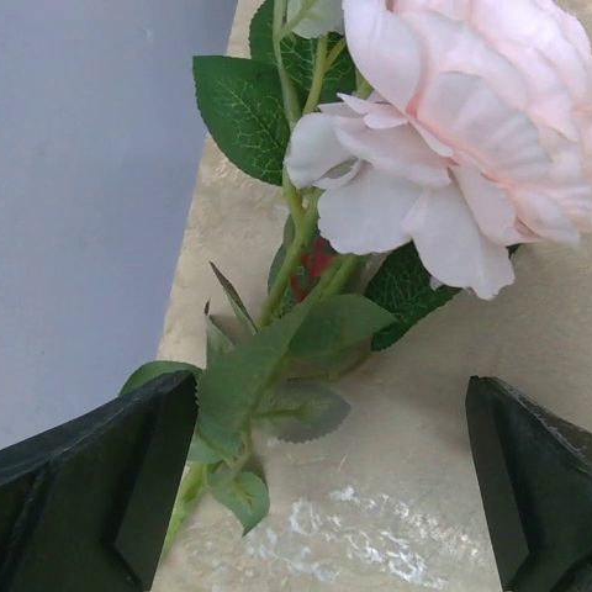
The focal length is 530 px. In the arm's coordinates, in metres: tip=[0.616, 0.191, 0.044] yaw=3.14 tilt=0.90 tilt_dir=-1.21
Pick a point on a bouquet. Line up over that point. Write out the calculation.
Bouquet: at (417, 114)
Spot straight below the gripper: (359, 375)
Gap right in the image ≈ 0.035 m
Gap up in the image ≈ 0.060 m
Image right, in the arm's axes = (cos(yaw), sin(yaw)) = (cos(3.14), sin(3.14)) = (-1.000, 0.002)
Image up, in the arm's axes = (-sin(yaw), cos(yaw)) = (-0.002, -1.000)
Move = gap right × image right + gap up × image up = 0.035 × (-1.000, 0.002) + 0.060 × (-0.002, -1.000) = (-0.035, -0.060) m
Target = tip + move = (0.616, 0.191) + (-0.035, -0.060) = (0.581, 0.131) m
Length of the move = √((-0.035)² + (-0.060)²) = 0.069 m
Lined up to begin with (within 0.02 m)? 0.069 ≥ 0.02, so no
